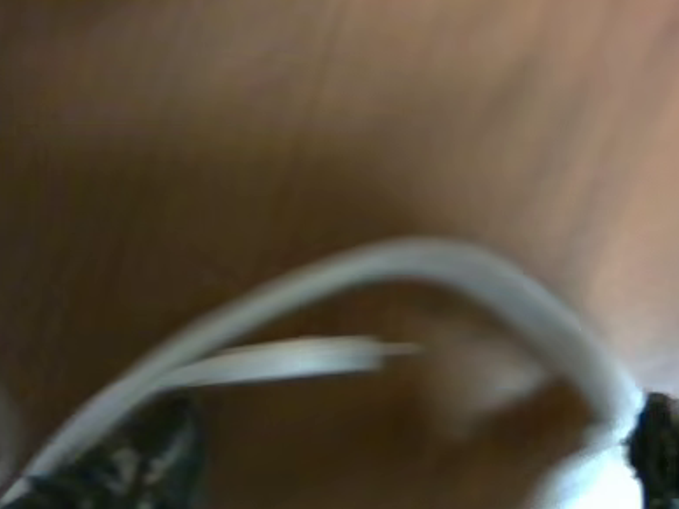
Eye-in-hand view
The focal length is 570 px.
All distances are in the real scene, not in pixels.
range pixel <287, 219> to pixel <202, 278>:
2 cm
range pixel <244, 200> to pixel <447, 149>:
4 cm
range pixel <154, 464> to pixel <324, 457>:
3 cm
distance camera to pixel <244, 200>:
10 cm
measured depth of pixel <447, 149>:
10 cm
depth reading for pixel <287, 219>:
10 cm
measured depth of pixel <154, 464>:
8 cm
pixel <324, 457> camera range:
10 cm
